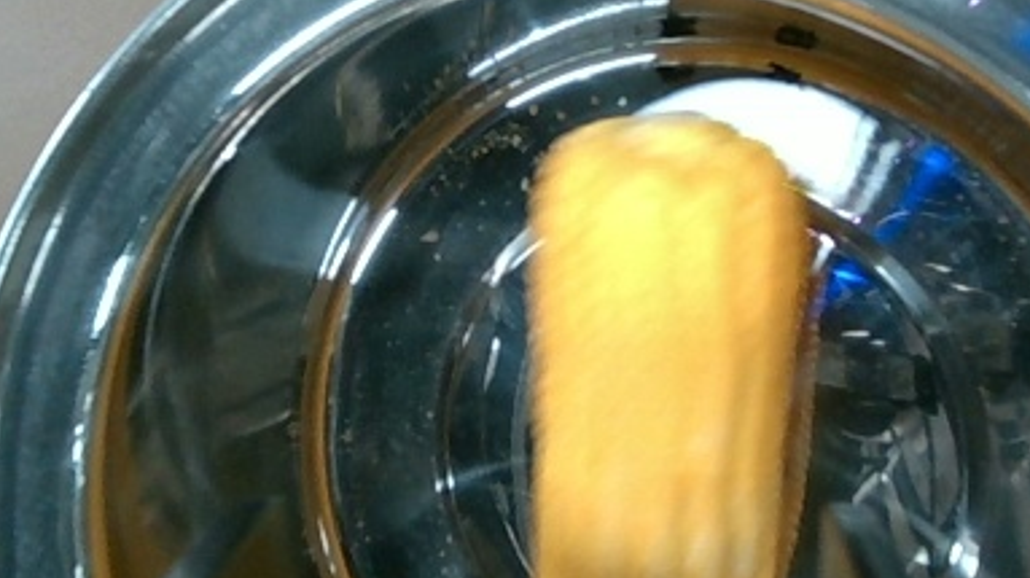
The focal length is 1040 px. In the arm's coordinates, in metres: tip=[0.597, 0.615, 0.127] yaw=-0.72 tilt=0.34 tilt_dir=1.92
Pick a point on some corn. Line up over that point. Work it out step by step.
Corn: pixel (668, 267)
Spot straight below the gripper: (589, 518)
Error right in the picture: about 0.013 m
Error up in the picture: about 0.042 m
Picture right, in the arm's axes = (cos(yaw), sin(yaw)) = (cos(-0.72), sin(-0.72)) = (0.752, -0.659)
Picture up, in the arm's axes = (-sin(yaw), cos(yaw)) = (0.659, 0.752)
Move = error right * picture right + error up * picture up = 0.013 * (0.752, -0.659) + 0.042 * (0.659, 0.752) = (0.037, 0.023) m
New position = tip + move = (0.597, 0.615) + (0.037, 0.023) = (0.634, 0.638) m
Distance to move = sqrt(0.037^2 + 0.023^2) = 0.044 m
Lined up before the move (within 0.02 m)? 0.044 >= 0.02, so no
